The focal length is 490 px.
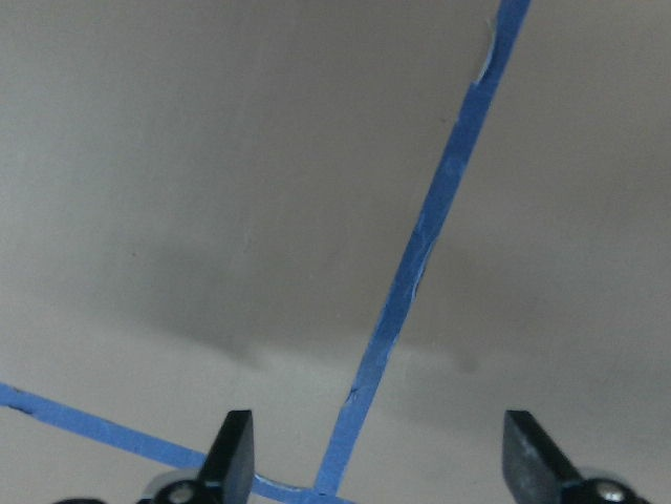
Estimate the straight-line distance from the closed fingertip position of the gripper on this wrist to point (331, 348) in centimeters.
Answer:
4.2

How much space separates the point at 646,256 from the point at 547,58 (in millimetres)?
85

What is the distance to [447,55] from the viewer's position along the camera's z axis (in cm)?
17.6

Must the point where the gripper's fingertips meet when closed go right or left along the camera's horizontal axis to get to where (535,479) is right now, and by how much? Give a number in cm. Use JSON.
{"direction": "right", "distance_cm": 3.8}

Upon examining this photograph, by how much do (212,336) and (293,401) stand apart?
4.2cm

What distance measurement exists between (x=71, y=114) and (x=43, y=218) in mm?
41

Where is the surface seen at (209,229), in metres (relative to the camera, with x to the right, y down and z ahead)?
(-0.050, -0.009, 0.187)

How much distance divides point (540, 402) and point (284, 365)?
10.5 centimetres

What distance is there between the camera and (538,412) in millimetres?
199

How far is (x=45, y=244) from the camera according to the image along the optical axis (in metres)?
0.188

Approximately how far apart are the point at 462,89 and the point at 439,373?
110mm

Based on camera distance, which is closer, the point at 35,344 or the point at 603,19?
the point at 603,19

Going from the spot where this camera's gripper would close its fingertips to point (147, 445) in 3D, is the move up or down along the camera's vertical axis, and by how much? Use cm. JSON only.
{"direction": "down", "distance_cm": 2.2}

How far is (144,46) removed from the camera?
177mm

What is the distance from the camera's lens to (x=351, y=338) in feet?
0.636

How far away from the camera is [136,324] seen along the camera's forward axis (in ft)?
0.635

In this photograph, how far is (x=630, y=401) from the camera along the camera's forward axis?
7.79 inches

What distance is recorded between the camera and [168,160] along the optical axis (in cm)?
18.3

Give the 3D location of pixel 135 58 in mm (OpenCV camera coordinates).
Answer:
(-74, -71, 177)

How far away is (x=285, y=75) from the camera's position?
178 mm

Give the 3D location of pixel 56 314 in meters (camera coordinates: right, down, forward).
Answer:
(-0.112, 0.024, 0.193)

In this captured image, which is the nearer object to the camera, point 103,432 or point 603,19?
point 603,19

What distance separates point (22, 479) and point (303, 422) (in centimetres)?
12.2

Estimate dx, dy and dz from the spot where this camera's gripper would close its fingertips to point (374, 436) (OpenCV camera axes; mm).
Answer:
(3, 18, 40)
